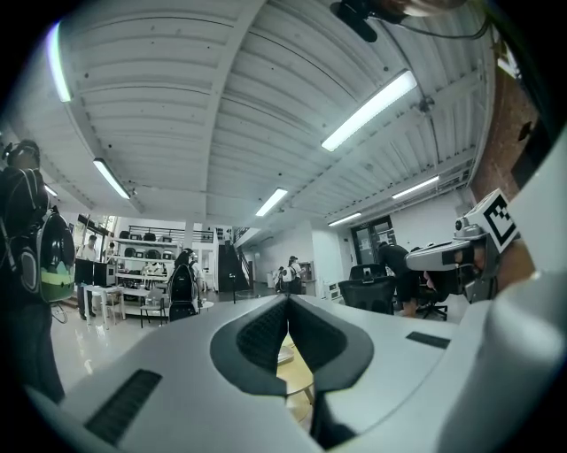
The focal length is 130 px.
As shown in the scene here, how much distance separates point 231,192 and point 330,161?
215.3cm

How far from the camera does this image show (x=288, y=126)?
149.1 centimetres

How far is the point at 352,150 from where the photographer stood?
1893mm

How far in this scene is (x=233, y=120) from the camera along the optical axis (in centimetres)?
131.9

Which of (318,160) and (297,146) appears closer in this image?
(297,146)

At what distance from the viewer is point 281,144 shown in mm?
1773

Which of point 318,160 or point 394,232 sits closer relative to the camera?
point 318,160

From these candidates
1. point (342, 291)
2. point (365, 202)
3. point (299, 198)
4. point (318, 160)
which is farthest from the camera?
point (365, 202)

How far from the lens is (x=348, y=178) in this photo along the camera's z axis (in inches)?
104.12

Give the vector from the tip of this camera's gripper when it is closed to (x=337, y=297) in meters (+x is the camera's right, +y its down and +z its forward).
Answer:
(1.669, 2.203, 3.769)

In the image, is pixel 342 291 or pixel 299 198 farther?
pixel 299 198

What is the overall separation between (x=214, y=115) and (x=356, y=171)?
8.399 feet

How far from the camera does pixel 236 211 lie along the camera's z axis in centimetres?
387.6

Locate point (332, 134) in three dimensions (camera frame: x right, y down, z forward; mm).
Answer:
(530, -1040, 1271)

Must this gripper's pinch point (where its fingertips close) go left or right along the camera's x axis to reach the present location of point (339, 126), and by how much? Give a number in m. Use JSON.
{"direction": "right", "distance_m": 0.576}

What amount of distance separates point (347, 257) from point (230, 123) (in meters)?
5.612

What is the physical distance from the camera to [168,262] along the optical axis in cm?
265.6

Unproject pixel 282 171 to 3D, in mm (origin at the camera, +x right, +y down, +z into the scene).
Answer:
(-52, -1048, 2354)

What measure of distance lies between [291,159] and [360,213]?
266.5cm

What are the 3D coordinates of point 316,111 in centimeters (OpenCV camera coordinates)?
(37.8, -139.9, 127.6)

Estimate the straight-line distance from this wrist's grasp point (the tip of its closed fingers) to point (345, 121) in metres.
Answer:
1.646

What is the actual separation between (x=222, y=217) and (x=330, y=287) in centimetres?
410.4

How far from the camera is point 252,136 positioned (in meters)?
1.586

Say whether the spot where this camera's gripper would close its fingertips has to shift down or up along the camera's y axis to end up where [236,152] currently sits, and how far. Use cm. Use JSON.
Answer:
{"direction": "up", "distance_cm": 120.7}

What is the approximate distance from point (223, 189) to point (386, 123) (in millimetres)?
3166

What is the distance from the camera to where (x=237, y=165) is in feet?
6.881

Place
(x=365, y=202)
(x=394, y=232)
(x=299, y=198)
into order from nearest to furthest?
(x=299, y=198) < (x=365, y=202) < (x=394, y=232)
